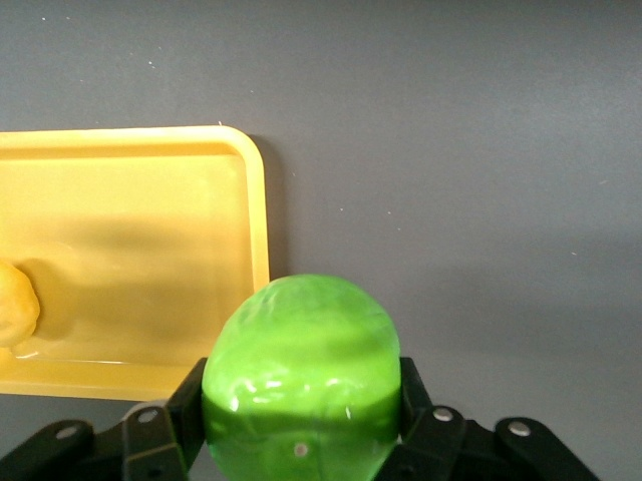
Measured from the camera, the closer of the spot at pixel (x=546, y=16) and the spot at pixel (x=312, y=426) is the spot at pixel (x=312, y=426).
The z-distance from the camera to the apple at pixel (x=300, y=377) is 12.3 centimeters.
The spot at pixel (x=204, y=164) sits 35.7 centimeters from the camera.
